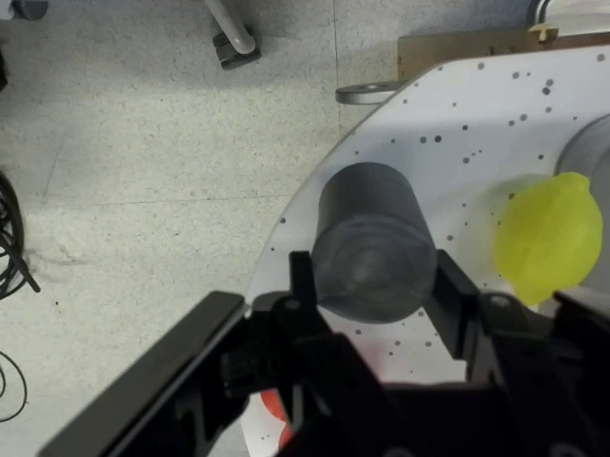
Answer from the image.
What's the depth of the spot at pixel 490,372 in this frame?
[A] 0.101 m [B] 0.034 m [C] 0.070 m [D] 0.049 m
[A]

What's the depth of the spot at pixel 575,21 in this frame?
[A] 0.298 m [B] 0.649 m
[A]

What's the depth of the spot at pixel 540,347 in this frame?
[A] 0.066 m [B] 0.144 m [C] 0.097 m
[C]

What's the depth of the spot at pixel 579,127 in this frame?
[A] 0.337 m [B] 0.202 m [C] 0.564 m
[B]

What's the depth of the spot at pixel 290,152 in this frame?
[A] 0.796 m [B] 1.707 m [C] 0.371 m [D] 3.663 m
[A]

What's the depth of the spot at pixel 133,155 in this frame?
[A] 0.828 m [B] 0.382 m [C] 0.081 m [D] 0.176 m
[A]

